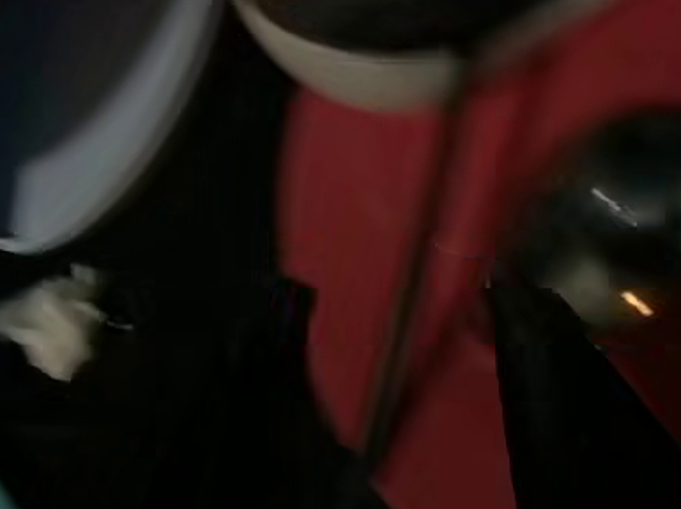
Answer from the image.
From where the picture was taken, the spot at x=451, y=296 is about 6.8 inches away.
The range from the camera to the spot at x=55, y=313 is 11.7 inches.
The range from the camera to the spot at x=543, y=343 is 3.5 inches.
